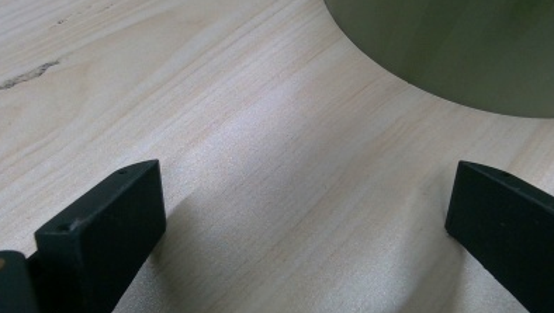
> Depth to the point at [425, 306], please. I need it in inches. No need to be exact. Reply in plain English.
Along the camera's viewing axis, the point at [425, 306] is 3 inches out.
> How far into the scene is the point at [481, 221], counting from the camera, in inches? No need to be exact. Reply in plain English.
The distance from the camera to the point at [481, 221] comes out to 3 inches.
> nearer the camera? the point at [256, 278] or the point at [263, 75]
Reply in plain English.
Between the point at [256, 278] and the point at [263, 75], the one closer to the camera is the point at [256, 278].
> Need depth of the point at [149, 188] from the camera. I need it in inches. No need to be exact. Reply in plain English.
The range from the camera to the point at [149, 188] is 3 inches.
> Ranking the point at [235, 211] and the point at [97, 75] by distance from the camera, which comes out farther? Reply in plain English.
Ranking the point at [235, 211] and the point at [97, 75] by depth, the farther comes out as the point at [97, 75].
> Between the point at [425, 306] and the point at [256, 278], how far is it, in inches? No need to be exact. Reply in plain English.
The point at [425, 306] lies at a distance from the point at [256, 278] of about 2 inches.
